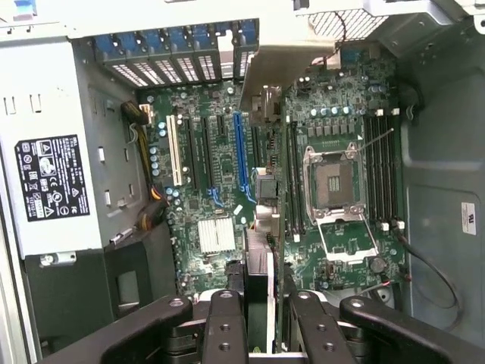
What's the distance to the processor socket from the camera position (cm)? No need to be exact.
Answer:
Approx. 38 cm
Planning a pinch grasp on the processor socket: how wide is it (cm)? No need to be exact.
Answer:
Approx. 8 cm
